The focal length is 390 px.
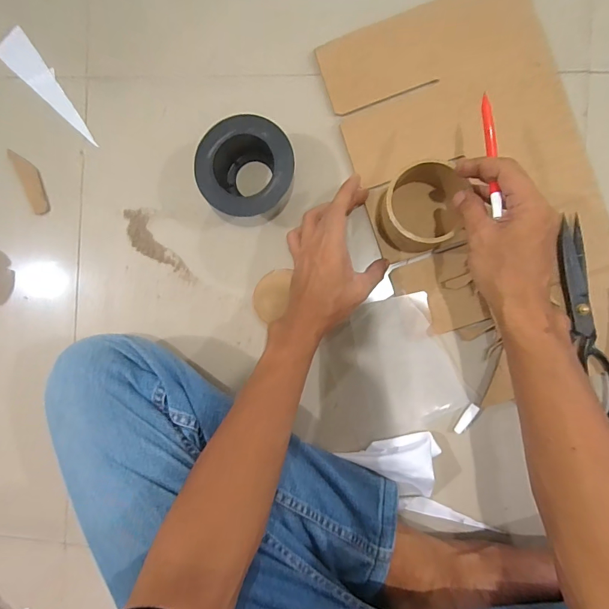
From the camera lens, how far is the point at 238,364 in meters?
0.477

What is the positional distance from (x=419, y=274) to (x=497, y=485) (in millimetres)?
260

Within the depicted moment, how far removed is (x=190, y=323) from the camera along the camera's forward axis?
48.2 centimetres

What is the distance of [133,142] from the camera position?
49.2cm

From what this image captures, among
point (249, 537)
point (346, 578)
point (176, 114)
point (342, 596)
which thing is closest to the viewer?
point (249, 537)

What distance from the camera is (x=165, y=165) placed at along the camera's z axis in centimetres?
48.4

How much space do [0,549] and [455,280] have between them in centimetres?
67.7

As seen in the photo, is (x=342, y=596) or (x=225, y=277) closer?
(x=342, y=596)

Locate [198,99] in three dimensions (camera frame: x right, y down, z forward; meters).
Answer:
(-0.131, -0.255, 0.481)

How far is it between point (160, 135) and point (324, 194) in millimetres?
220

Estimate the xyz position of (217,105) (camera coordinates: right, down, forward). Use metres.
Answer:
(-0.107, -0.245, 0.478)

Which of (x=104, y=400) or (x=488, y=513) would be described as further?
(x=488, y=513)

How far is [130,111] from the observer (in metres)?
0.492

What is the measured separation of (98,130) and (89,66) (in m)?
0.086

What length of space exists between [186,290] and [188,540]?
279 mm

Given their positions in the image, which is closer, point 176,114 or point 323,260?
point 323,260

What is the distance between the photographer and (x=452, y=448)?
447mm

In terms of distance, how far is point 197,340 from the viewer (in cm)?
48.0

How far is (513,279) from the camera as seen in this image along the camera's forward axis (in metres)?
0.315

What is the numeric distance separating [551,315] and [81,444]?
0.430 m

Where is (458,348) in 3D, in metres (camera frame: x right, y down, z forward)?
(0.179, 0.051, 0.448)

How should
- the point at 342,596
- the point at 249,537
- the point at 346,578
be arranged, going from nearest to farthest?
the point at 249,537 → the point at 342,596 → the point at 346,578

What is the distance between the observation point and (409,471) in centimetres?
42.1
